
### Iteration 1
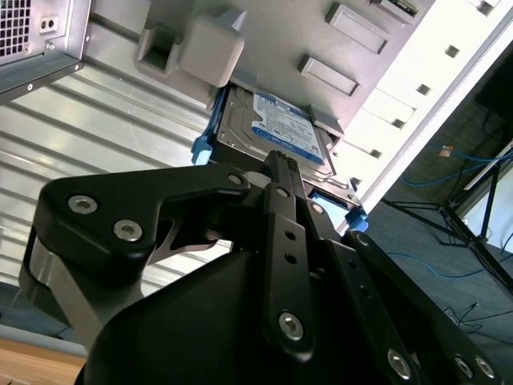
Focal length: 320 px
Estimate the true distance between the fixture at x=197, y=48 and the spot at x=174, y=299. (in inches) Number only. 5.3
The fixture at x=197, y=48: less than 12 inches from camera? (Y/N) Y.

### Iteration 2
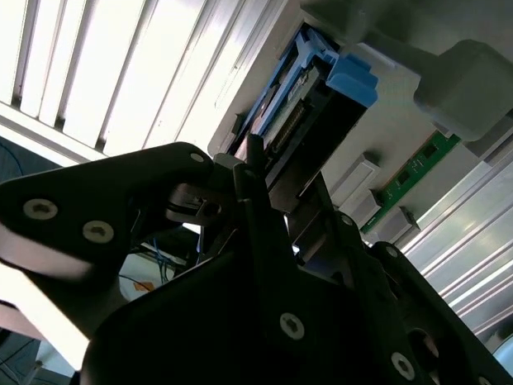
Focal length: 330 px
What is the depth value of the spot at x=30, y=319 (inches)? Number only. 2.8
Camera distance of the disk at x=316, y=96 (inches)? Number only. 4.9

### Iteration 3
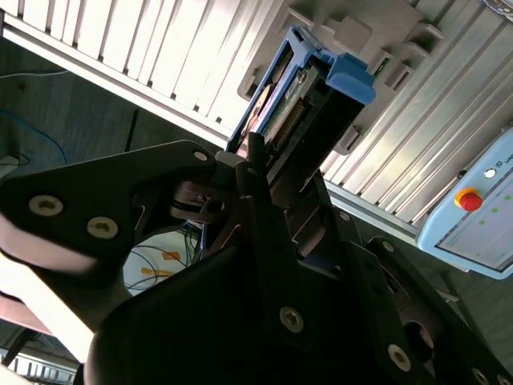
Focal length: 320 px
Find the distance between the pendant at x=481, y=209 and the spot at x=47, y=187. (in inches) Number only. 24.4
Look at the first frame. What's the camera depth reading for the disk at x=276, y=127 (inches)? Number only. 9.3

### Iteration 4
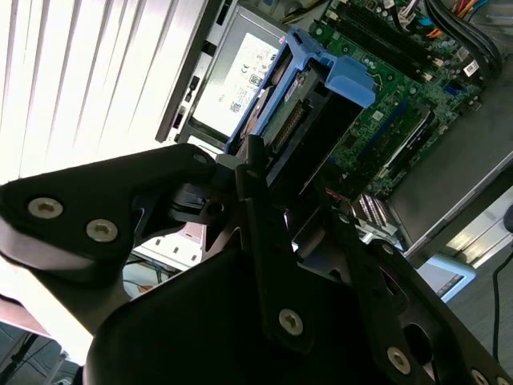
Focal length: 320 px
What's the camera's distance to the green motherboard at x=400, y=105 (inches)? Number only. 17.6
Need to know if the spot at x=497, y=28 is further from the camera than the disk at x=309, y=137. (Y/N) Y.
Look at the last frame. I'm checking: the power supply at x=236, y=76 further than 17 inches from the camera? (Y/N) N.
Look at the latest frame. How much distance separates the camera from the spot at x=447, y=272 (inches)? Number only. 23.3
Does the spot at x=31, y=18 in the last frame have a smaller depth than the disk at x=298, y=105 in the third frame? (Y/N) N.
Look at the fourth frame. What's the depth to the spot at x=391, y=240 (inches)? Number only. 16.6
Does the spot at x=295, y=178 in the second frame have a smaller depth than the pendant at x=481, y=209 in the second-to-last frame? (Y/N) Y.
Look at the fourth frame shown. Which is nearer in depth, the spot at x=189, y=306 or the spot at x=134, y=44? spot at x=189, y=306
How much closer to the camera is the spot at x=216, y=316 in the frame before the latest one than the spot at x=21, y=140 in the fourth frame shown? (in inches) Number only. 18.8
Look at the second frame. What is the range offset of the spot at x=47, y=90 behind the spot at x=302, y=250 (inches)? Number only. 6.0
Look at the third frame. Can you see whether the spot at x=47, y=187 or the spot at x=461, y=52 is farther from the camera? spot at x=461, y=52
